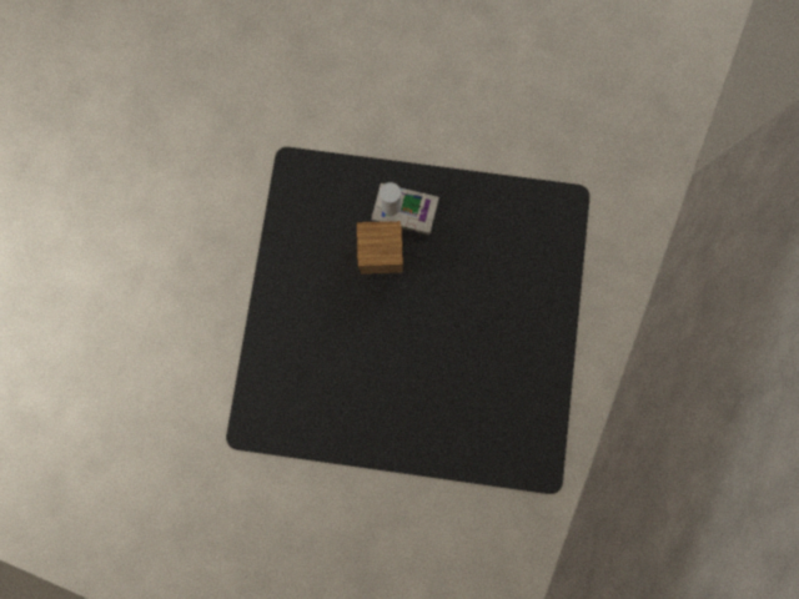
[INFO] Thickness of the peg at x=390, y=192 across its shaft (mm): 23 millimeters
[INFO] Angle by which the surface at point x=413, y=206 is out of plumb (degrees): 90 degrees
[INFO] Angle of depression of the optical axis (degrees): 82 degrees
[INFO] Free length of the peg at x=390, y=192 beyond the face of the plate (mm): 52 millimeters
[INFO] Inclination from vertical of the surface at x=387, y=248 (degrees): 90 degrees
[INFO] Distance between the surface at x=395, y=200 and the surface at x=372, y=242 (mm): 53 millimeters
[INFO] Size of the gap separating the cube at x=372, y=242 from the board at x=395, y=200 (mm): 5 millimeters
